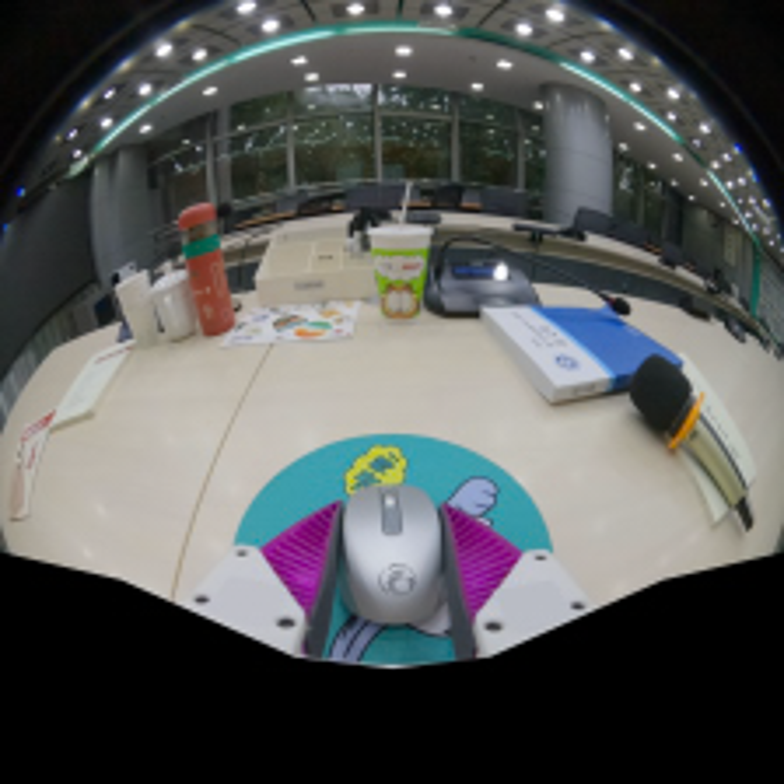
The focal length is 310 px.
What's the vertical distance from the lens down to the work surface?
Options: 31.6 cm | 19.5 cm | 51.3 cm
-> 19.5 cm
